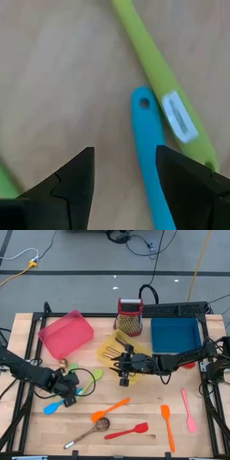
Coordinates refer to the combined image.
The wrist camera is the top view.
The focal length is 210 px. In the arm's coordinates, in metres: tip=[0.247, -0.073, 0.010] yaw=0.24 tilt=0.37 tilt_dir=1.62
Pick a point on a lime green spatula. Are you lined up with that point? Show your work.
Lime green spatula: at (167, 105)
Going straight down, the gripper lands at: (118, 147)
Error right in the picture ≈ 0.026 m
Error up in the picture ≈ 0.026 m
Picture right, in the arm's axes = (cos(yaw), sin(yaw)) = (cos(0.24), sin(0.24)) = (0.971, 0.238)
Picture up, in the arm's axes = (-sin(yaw), cos(yaw)) = (-0.238, 0.971)
Move = error right × picture right + error up × picture up = 0.026 × (0.971, 0.238) + 0.026 × (-0.238, 0.971) = (0.019, 0.031) m
New position = tip + move = (0.247, -0.073) + (0.019, 0.031) = (0.266, -0.042) m
Length of the move = √(0.019² + 0.031²) = 0.036 m
Lined up (within 0.02 m)? 0.036 ≥ 0.02, so no
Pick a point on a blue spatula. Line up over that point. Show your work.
Blue spatula: at (151, 160)
Going straight down, the gripper lands at: (118, 147)
Error right in the picture ≈ 0.019 m
Error up in the picture ≈ -0.008 m
Picture right, in the arm's axes = (cos(yaw), sin(yaw)) = (cos(0.24), sin(0.24)) = (0.971, 0.238)
Picture up, in the arm's axes = (-sin(yaw), cos(yaw)) = (-0.238, 0.971)
Move = error right × picture right + error up × picture up = 0.019 × (0.971, 0.238) + (-0.008) × (-0.238, 0.971) = (0.020, -0.003) m
New position = tip + move = (0.247, -0.073) + (0.020, -0.003) = (0.267, -0.076) m
Length of the move = √(0.020² + (-0.003)²) = 0.02022 m
Lined up before the move (within 0.02 m)? 0.02022 ≥ 0.02, so no
